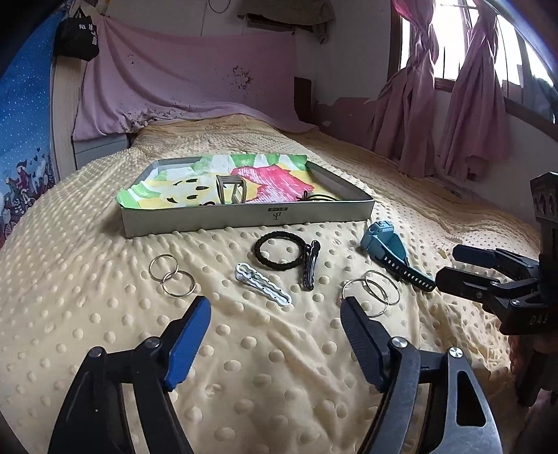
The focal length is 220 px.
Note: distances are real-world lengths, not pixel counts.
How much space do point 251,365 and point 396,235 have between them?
22.9 centimetres

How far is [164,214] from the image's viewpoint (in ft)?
0.652

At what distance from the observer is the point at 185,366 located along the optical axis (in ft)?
0.230

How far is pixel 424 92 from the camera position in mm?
631

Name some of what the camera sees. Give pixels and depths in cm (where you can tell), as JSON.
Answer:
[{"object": "black clip", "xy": [310, 265], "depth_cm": 19.8}, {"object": "grey tray", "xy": [244, 221], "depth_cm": 23.5}, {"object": "dark hair band", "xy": [314, 197]}, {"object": "white clip", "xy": [263, 285], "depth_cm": 18.0}, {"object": "black hair tie", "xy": [279, 251]}, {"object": "blue watch", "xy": [387, 244]}]

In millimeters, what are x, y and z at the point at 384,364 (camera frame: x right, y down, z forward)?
(39, 43, 61)

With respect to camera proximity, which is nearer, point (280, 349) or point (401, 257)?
point (280, 349)

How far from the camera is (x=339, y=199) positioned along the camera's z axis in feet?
1.173

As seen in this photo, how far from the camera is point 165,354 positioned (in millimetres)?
64

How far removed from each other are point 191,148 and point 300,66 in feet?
5.174

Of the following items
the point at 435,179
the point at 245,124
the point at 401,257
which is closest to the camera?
the point at 401,257

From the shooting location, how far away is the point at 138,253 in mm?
180

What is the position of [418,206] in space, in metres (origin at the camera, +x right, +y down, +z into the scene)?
(0.455, -0.118, 0.567)

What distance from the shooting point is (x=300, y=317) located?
0.157 m

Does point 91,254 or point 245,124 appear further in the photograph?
point 245,124

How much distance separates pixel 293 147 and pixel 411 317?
69.5 cm

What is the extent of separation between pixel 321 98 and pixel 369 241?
5.932 ft

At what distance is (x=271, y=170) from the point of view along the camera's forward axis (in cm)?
43.7
